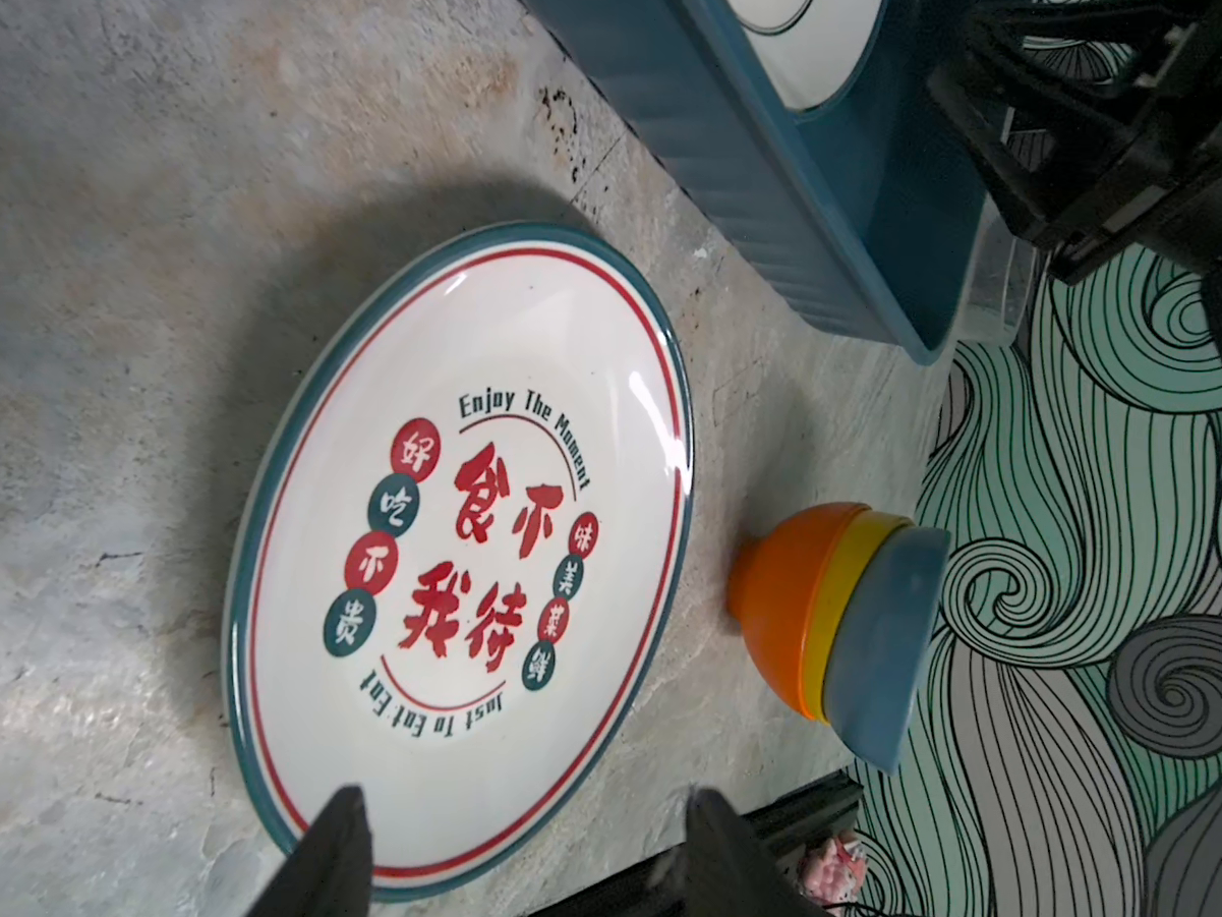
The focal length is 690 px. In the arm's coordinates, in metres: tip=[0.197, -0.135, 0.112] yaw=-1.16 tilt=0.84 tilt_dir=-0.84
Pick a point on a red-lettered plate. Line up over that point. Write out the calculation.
Red-lettered plate: at (463, 561)
Where the gripper would land: (241, 615)
Gap right in the picture ≈ 0.082 m
Gap up in the picture ≈ -0.020 m (measured parallel to the ground, though from here the point appears above the landing spot)
Picture right, in the arm's axes = (cos(yaw), sin(yaw)) = (cos(-1.16), sin(-1.16)) = (0.399, -0.917)
Picture up, in the arm's axes = (-sin(yaw), cos(yaw)) = (0.917, 0.399)
Move = gap right × picture right + gap up × picture up = 0.082 × (0.399, -0.917) + (-0.020) × (0.917, 0.399) = (0.014, -0.083) m
Target = tip + move = (0.197, -0.135) + (0.014, -0.083) = (0.211, -0.218) m
Length of the move = √(0.014² + (-0.083)²) = 0.084 m
Lined up before the move (within 0.02 m)? 0.084 ≥ 0.02, so no
